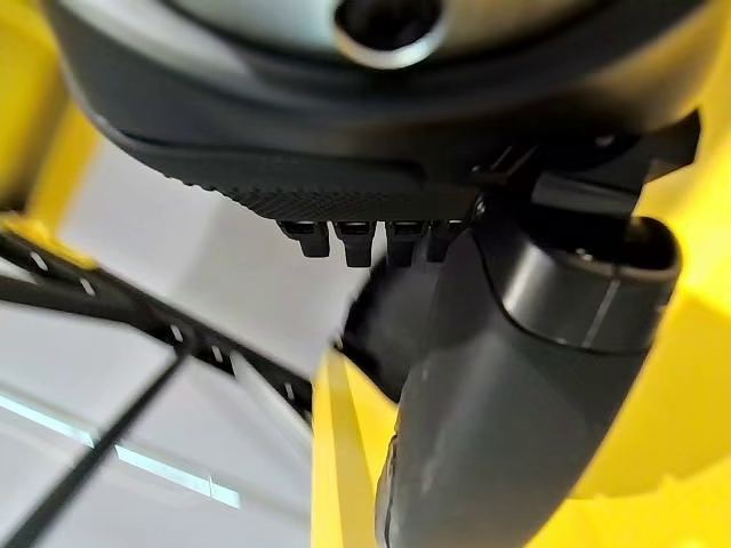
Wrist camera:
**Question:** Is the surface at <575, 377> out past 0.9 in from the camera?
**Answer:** Yes

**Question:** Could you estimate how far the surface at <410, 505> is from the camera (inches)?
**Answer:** 3.3 in

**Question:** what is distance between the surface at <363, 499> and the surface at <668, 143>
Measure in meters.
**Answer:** 0.154 m

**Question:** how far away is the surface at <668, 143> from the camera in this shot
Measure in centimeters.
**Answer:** 5.3 cm

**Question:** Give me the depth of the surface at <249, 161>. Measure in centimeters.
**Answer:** 5.8 cm

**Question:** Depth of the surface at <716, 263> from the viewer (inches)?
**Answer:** 6.5 in

